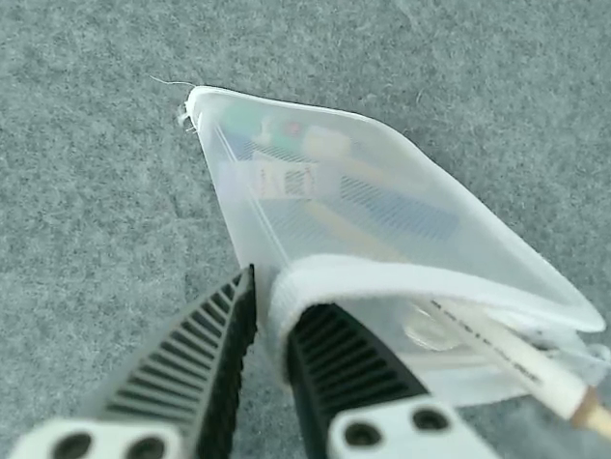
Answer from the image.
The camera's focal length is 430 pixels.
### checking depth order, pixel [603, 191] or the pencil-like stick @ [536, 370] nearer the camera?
pencil-like stick @ [536, 370]

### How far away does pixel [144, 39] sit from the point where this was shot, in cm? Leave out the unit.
28.7

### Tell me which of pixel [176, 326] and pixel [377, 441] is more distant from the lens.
pixel [176, 326]

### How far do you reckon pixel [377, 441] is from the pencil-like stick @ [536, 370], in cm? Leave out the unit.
8.4

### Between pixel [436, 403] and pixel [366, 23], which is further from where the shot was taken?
pixel [366, 23]

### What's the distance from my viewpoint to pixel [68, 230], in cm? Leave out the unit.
27.1

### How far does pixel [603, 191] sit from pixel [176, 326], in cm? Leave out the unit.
41.7

